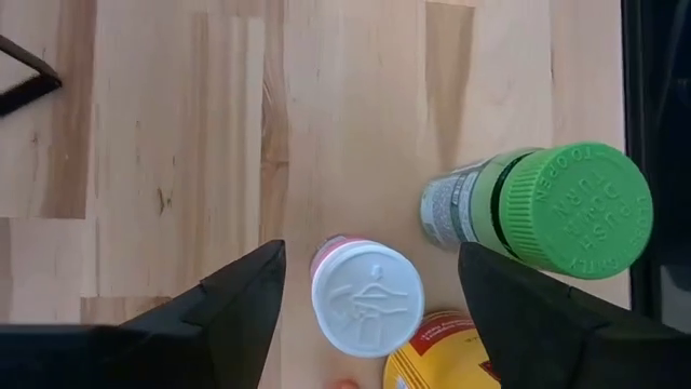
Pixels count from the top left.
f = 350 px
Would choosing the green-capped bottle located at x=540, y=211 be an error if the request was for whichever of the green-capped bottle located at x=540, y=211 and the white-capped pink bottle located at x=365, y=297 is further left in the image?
yes
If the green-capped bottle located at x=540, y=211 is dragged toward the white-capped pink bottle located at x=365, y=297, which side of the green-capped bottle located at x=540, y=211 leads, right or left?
left
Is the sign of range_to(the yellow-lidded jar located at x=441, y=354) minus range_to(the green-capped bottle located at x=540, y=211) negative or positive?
positive
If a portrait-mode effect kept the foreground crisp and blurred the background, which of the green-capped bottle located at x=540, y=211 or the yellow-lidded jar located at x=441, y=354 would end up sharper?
the green-capped bottle
